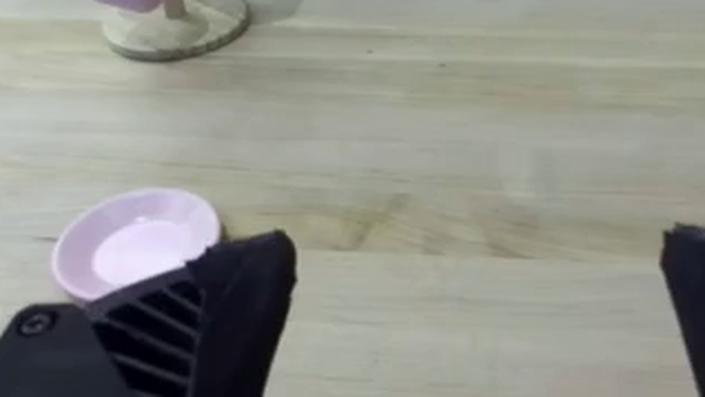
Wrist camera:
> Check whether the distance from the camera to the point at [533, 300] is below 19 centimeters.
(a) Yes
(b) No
(b)
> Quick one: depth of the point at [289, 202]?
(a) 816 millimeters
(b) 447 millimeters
(b)
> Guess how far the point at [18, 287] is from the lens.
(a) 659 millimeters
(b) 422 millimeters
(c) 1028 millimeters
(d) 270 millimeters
(b)
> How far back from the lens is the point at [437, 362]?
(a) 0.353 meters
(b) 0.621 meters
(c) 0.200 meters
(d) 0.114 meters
(a)
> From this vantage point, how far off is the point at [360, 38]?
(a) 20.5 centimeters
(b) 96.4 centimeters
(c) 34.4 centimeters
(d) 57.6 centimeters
(d)
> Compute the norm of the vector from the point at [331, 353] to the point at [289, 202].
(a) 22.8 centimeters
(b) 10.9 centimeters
(b)
